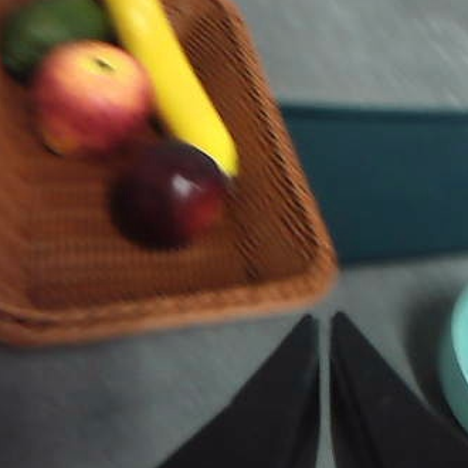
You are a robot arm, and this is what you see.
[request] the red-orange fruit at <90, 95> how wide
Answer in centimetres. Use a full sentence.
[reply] The real width of the red-orange fruit at <90, 95> is roughly 7 cm.
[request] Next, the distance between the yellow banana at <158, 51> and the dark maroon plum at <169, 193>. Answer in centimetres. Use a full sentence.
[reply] As the crow flies, the yellow banana at <158, 51> to the dark maroon plum at <169, 193> is 13 cm.
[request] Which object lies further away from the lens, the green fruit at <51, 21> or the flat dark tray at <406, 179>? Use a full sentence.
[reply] When the green fruit at <51, 21> and the flat dark tray at <406, 179> are compared by camera distance, the farther is the flat dark tray.
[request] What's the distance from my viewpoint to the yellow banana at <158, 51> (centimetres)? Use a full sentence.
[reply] The estimated depth of the yellow banana at <158, 51> from the camera is 44 cm.
